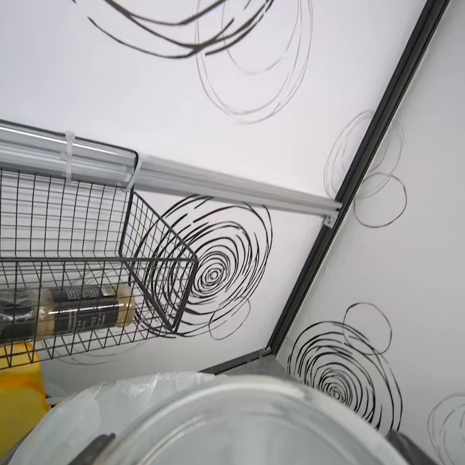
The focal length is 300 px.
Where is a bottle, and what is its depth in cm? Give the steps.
Position in the image: (48, 311)
Endpoints: (57, 287), (62, 334)
Size in pixels = √((62 - 57)² + (334 - 287)²) = 47 px
True size ≈ 3.6 cm
Depth = focal length · true size / size in pixels = 300 · 3.6 / 47 = 23.0 cm
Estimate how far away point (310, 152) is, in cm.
59.1
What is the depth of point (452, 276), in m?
0.597
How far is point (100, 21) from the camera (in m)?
0.295
